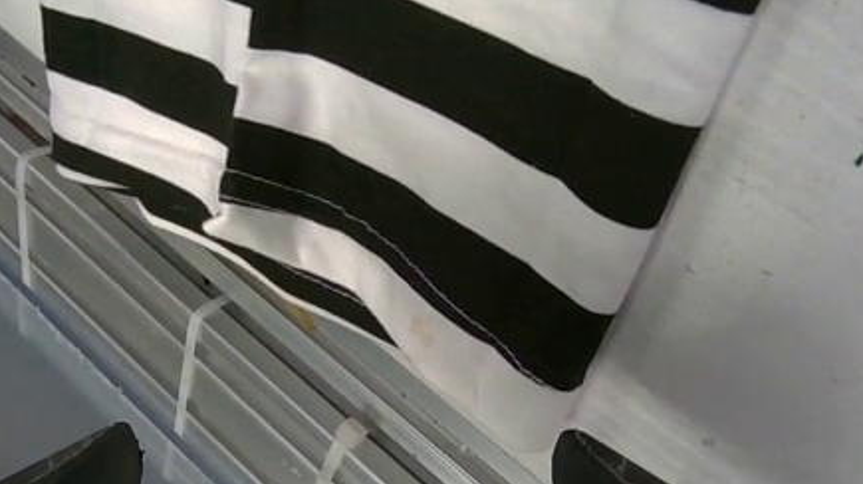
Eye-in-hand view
**How much do the fingers need to go left or right to get in line with the striped cloth at 413,90? Roughly is fine.**
right: 14 millimetres

**what depth is the striped cloth at 413,90 at
Roughly is fine.**
167 millimetres

